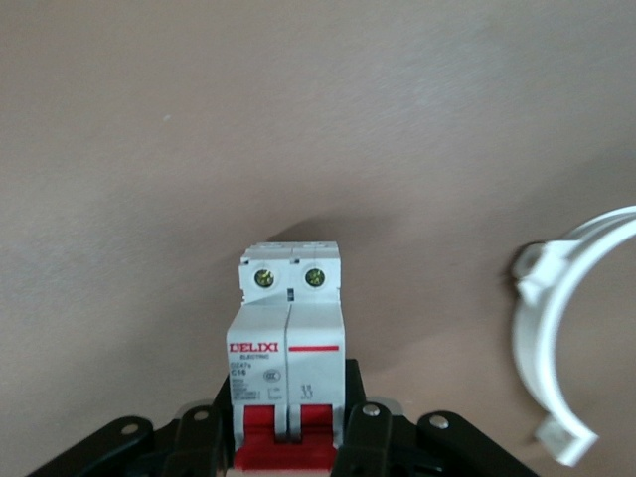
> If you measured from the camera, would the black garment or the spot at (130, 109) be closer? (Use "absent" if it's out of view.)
absent
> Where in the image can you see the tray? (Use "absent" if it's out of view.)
absent
> Quick one: depth of the circuit breaker? (Use "absent" if it's out of view.)
4.7 in.
